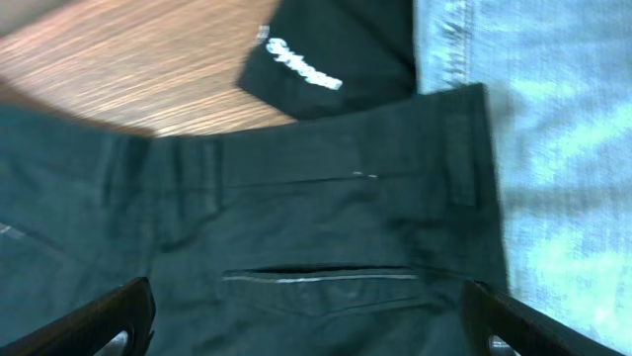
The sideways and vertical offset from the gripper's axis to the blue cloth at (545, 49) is 114 millimeters right and 63 millimeters up.
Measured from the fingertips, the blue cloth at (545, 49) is 163 millimeters away.
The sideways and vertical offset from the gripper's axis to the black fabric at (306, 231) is 5 millimeters left and 49 millimeters down.
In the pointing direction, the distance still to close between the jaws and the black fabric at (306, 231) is 105 millimeters.
